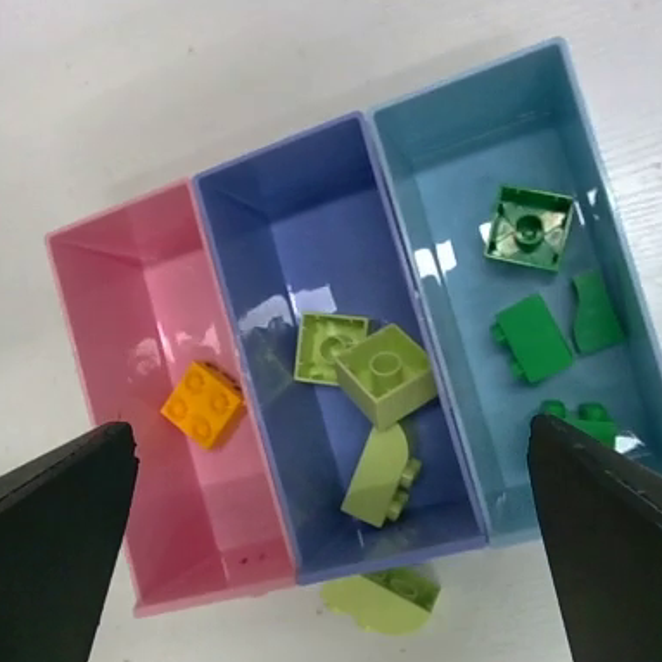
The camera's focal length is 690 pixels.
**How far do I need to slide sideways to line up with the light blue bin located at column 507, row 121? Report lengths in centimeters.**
right 7.3 centimeters

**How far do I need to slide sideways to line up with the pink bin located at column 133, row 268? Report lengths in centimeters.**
left 10.7 centimeters

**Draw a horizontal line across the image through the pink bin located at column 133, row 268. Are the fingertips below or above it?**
below

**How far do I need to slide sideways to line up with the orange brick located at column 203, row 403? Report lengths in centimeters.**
left 6.7 centimeters

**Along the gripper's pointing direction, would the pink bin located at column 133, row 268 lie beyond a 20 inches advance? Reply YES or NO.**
NO

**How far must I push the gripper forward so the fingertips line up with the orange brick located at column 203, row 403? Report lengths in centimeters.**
~10.9 centimeters

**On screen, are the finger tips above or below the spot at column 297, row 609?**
above

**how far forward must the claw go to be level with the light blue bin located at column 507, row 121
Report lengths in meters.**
~0.187 meters

